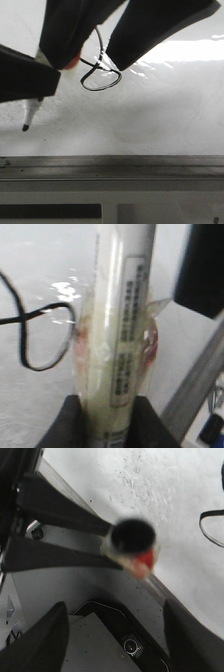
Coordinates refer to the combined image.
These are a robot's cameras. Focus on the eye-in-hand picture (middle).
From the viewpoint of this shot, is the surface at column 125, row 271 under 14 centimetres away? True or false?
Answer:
true
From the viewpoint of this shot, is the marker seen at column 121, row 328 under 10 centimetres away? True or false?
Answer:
true
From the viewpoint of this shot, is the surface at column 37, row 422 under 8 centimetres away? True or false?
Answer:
false
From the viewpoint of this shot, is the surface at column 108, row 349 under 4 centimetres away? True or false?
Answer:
false
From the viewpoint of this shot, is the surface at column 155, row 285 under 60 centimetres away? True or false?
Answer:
true
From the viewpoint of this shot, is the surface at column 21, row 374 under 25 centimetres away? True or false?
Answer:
true
